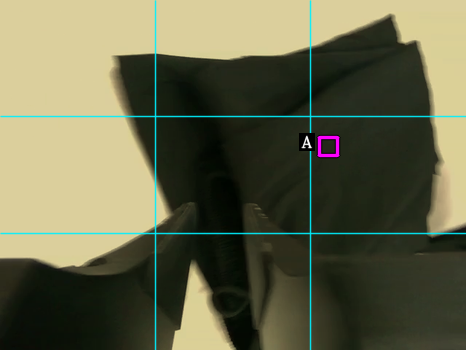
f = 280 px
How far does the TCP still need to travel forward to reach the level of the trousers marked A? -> 4.4 inches
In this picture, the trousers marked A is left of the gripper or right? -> right
